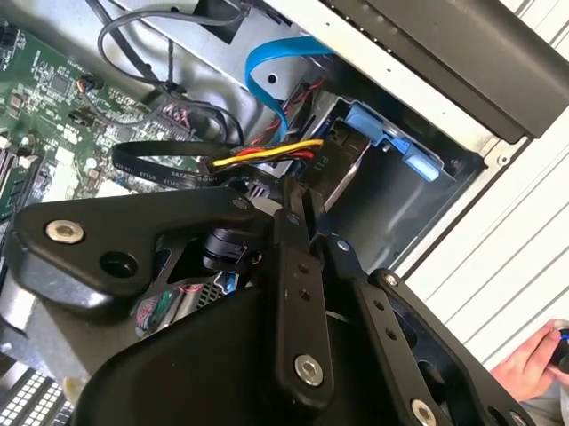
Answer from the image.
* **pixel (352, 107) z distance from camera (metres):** 0.15
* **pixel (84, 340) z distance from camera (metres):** 0.06
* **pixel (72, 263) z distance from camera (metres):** 0.06
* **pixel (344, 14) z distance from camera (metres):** 0.12
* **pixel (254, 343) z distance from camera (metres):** 0.07
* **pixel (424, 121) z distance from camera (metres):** 0.15
